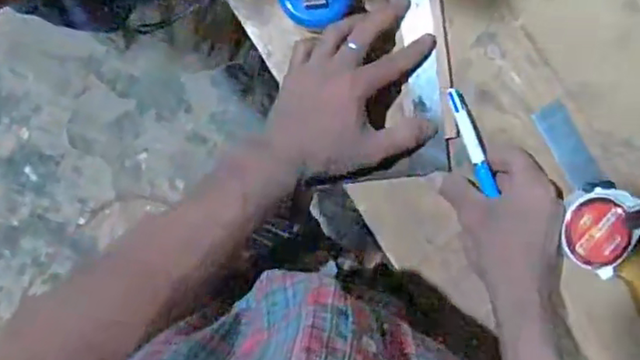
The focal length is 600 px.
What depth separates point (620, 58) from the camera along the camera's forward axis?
49.3 centimetres

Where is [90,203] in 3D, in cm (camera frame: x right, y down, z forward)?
(-51.1, 4.5, 146.3)

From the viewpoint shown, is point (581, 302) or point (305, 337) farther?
point (581, 302)

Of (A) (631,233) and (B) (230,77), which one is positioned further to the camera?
(B) (230,77)

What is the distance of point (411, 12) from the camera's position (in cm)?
50.0

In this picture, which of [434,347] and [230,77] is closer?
[434,347]

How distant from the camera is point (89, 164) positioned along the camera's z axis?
56.86 inches

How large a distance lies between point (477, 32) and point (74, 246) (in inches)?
48.45

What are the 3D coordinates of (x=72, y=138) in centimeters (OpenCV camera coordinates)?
(-54.5, -10.1, 142.9)

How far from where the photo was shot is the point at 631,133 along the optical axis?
0.495 metres

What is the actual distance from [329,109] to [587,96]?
0.755ft

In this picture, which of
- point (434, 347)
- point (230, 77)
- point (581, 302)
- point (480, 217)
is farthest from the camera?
point (230, 77)

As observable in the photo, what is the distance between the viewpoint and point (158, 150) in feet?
4.696

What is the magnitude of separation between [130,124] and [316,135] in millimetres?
1014

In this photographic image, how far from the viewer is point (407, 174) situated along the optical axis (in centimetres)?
51.5

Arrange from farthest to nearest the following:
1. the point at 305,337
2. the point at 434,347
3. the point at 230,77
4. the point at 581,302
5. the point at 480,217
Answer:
the point at 230,77, the point at 581,302, the point at 480,217, the point at 434,347, the point at 305,337

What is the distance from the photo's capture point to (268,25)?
528 millimetres

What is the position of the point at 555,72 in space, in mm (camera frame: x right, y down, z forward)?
(210, -94, 503)

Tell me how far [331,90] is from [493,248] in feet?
0.585

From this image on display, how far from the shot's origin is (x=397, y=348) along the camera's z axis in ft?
1.186

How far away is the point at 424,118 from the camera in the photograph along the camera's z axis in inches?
19.99

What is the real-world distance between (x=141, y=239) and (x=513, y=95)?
3.790 feet

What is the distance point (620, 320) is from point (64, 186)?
126.6 cm
